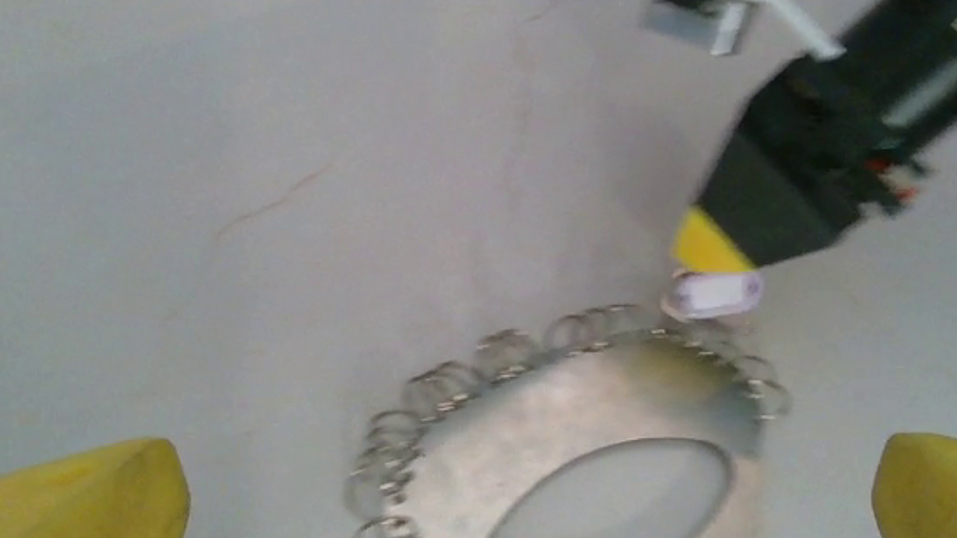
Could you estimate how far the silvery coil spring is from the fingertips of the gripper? around 23.8 centimeters
